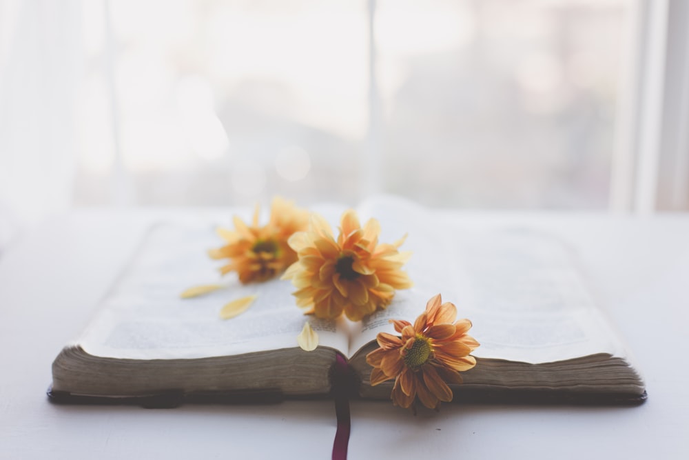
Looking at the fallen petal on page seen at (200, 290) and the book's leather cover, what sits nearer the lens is the book's leather cover.
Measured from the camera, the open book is 52.7 centimeters away.
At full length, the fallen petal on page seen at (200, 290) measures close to 2.8 centimeters.
